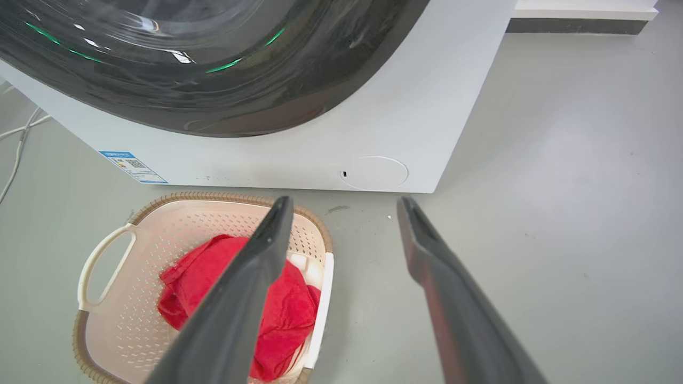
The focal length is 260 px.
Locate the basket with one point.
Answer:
[134,255]

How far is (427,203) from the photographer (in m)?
0.491

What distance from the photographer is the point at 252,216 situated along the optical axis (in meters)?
0.401

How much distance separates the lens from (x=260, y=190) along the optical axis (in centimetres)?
54.2
